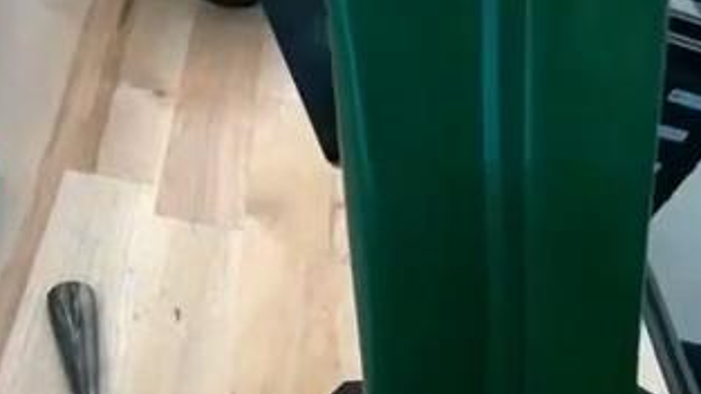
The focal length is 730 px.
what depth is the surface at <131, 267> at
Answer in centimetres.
Approx. 33 centimetres.

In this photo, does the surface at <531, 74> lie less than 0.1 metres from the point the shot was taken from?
Yes.

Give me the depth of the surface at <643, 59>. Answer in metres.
Approx. 0.07 metres.

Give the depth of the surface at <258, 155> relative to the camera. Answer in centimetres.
Approx. 41 centimetres.

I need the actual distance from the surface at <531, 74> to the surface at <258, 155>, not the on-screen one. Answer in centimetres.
Approx. 35 centimetres.

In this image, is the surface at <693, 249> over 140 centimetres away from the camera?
Yes.

